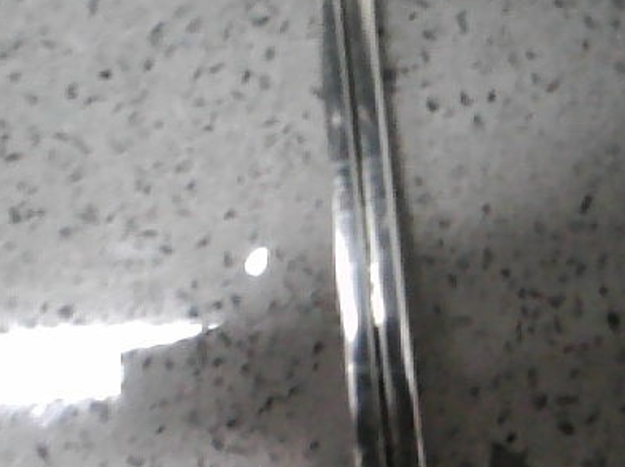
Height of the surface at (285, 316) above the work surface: 0.0 cm.
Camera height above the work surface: 13.4 cm.
